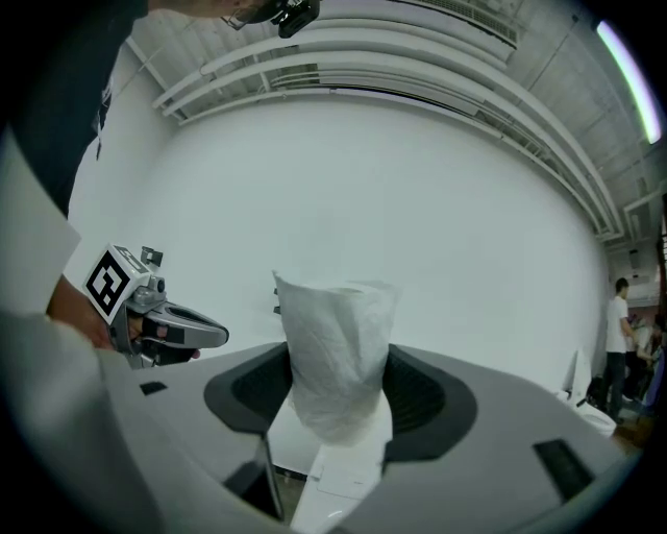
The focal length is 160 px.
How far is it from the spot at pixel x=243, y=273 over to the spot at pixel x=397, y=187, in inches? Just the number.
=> 33.6
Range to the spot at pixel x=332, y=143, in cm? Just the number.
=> 77.9
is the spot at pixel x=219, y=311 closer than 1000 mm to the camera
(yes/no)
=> Yes
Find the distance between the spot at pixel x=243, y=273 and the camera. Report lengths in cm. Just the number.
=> 67.0
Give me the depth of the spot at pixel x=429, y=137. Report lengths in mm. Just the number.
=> 767
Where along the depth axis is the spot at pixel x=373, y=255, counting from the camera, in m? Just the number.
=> 0.653
